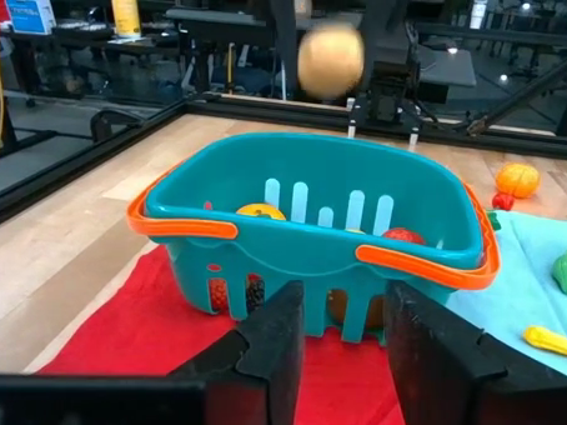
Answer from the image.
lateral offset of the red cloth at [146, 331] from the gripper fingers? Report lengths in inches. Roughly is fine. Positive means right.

-5

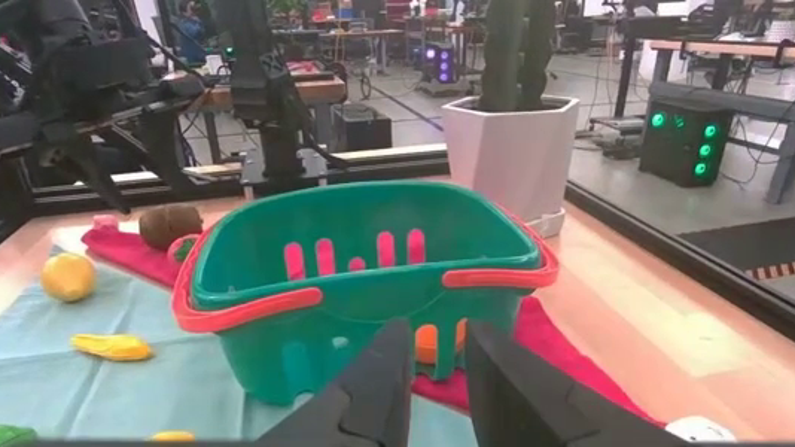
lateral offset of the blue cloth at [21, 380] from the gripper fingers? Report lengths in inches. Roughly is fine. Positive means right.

-11

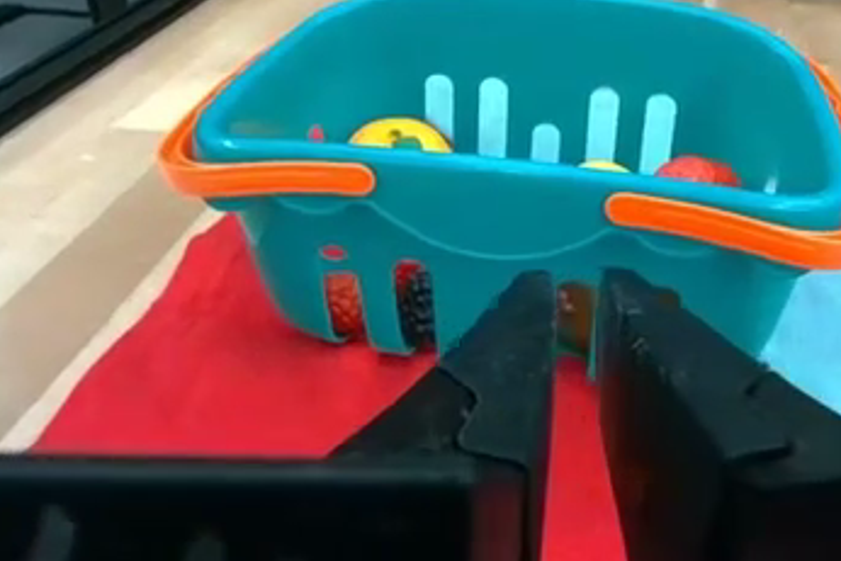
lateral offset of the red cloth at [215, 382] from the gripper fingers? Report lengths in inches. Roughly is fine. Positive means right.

-5

